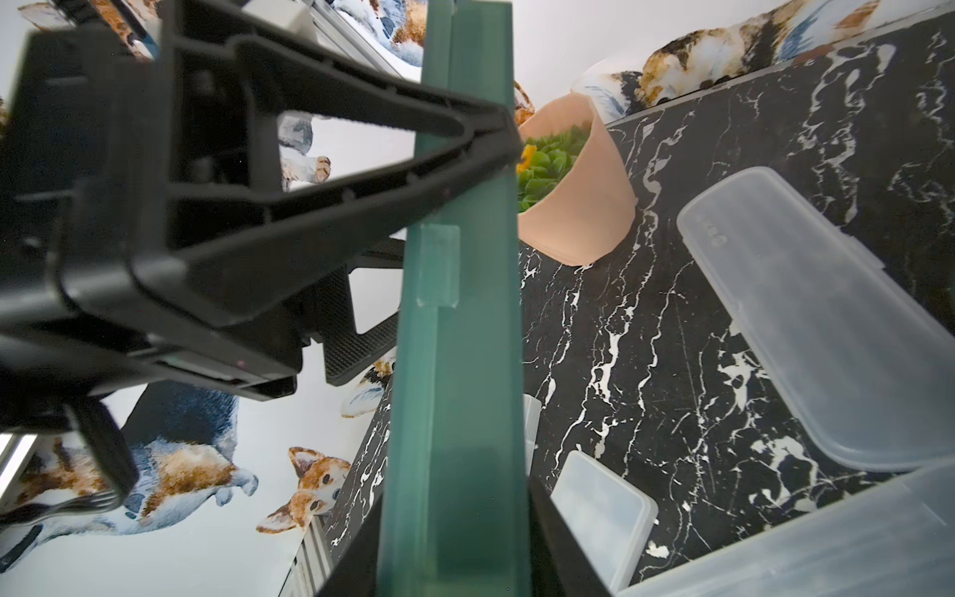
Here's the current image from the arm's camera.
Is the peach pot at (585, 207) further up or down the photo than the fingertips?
The peach pot at (585, 207) is further up in the photo.
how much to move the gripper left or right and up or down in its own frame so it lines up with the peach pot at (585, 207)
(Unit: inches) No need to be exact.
Shift 4 in right and 1 in up.
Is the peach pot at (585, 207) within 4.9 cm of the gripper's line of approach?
No
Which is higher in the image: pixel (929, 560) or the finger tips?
In the image, the finger tips appear higher than pixel (929, 560).
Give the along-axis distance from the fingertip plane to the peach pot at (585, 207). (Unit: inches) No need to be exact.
10 in along the approach axis.
